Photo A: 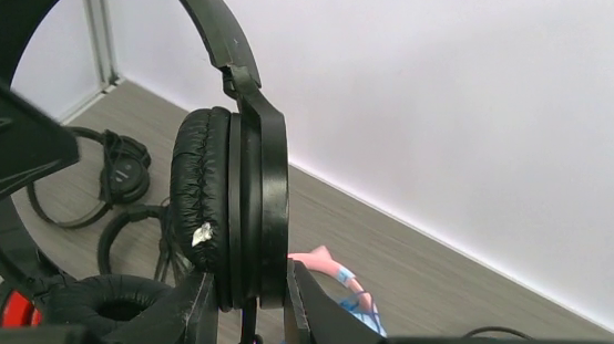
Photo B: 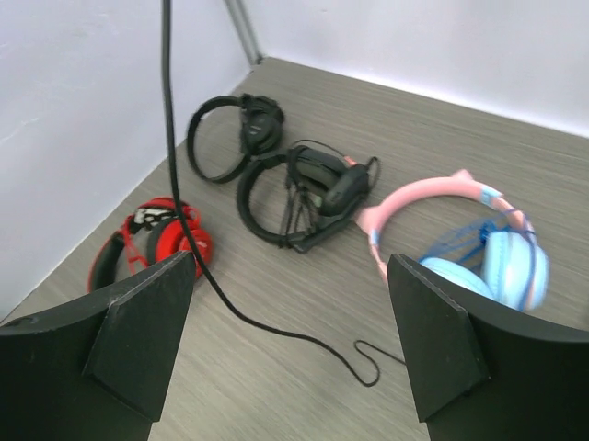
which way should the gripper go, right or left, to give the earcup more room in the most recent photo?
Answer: Left.
